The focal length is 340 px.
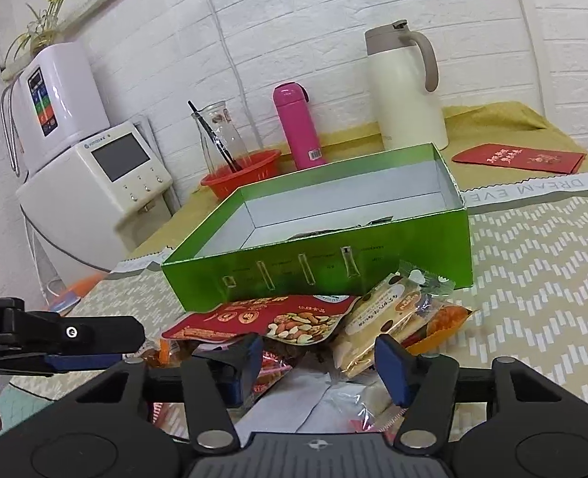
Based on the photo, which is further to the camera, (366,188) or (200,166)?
(200,166)

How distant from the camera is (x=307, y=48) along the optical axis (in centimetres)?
68.2

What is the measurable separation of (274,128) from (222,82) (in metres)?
0.173

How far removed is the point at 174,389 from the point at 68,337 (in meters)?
0.074

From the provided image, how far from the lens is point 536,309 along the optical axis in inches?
7.86

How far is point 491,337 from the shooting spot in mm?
197

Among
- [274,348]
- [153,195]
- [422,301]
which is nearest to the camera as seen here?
[422,301]

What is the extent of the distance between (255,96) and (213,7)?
0.258 m

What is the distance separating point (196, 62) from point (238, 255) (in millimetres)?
679

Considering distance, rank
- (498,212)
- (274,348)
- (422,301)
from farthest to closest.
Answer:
(498,212) → (274,348) → (422,301)

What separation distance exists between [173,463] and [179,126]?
3.012 feet

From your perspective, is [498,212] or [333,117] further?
[333,117]

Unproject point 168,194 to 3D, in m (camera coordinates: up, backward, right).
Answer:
(0.128, -0.945, -0.360)

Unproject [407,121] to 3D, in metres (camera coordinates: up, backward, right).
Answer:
(0.219, -0.590, 0.206)

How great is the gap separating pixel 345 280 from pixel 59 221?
0.880 m

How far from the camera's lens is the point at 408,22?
0.595m

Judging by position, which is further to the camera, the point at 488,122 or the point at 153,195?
the point at 153,195

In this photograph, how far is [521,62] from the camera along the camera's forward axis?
55.4 cm

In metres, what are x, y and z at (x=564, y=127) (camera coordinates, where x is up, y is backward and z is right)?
(0.263, -0.578, 0.603)

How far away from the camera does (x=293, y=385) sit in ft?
0.627

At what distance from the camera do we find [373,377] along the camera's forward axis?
182mm

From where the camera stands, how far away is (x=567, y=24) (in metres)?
0.463

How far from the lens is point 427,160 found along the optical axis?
0.407 meters
